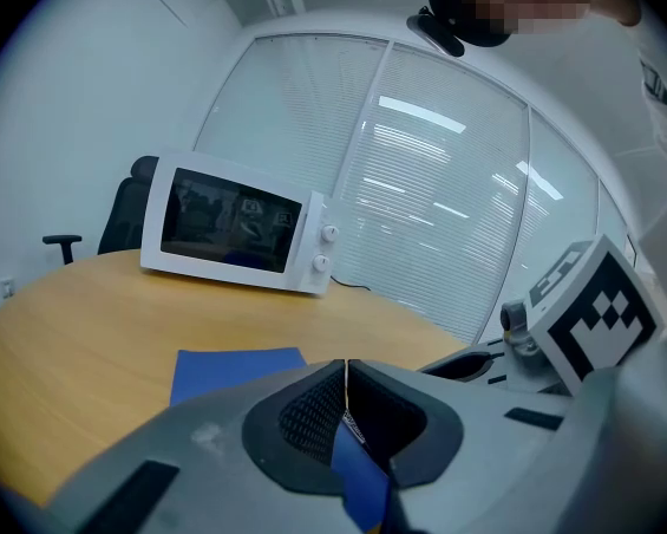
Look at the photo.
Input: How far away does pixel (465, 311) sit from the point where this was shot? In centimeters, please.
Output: 84.4 cm, roughly.
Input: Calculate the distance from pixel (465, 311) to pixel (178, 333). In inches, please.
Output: It's about 45.9 in.
